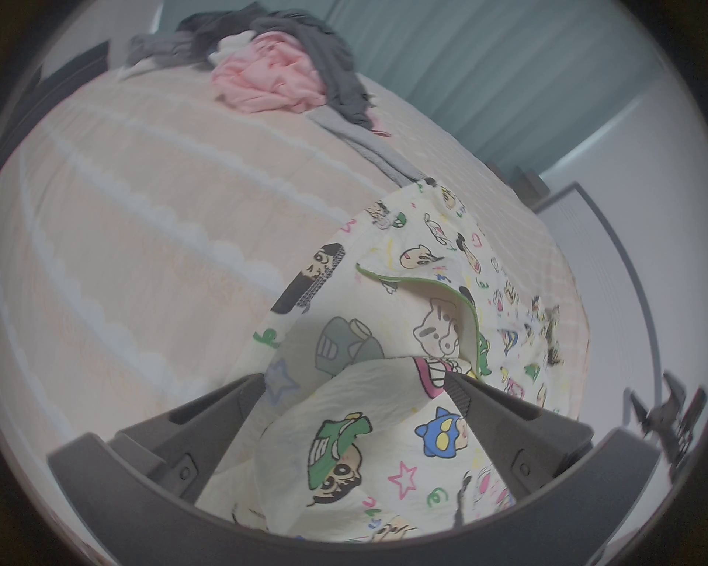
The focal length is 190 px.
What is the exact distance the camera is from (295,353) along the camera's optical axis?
103 millimetres

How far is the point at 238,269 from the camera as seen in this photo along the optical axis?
0.107 metres

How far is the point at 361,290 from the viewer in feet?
0.462

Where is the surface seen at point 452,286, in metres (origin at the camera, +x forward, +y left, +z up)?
(0.125, -0.070, -0.003)

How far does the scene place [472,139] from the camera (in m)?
0.974

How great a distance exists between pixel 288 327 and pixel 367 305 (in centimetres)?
5.8

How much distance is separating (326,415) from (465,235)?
0.286 metres

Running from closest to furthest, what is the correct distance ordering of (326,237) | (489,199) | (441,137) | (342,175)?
(326,237)
(342,175)
(489,199)
(441,137)

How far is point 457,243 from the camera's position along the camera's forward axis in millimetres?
232

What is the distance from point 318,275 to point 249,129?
7.44 inches

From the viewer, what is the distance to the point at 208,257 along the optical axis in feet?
0.328

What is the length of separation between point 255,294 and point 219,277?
0.024m

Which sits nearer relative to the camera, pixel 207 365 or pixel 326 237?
pixel 207 365

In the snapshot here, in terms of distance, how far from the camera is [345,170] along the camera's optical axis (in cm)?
19.5

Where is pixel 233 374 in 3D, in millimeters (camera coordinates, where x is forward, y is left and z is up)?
(84, 62, -48)

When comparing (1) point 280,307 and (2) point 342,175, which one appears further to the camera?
(2) point 342,175

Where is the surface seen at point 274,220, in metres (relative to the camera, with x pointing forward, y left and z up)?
(0.131, 0.058, 0.046)

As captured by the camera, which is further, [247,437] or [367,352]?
[367,352]

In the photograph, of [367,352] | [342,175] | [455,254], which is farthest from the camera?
[455,254]

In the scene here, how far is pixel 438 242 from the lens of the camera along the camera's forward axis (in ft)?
0.690

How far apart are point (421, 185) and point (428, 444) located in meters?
0.284

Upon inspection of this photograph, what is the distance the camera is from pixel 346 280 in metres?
0.138

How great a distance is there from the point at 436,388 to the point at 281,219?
6.29 inches
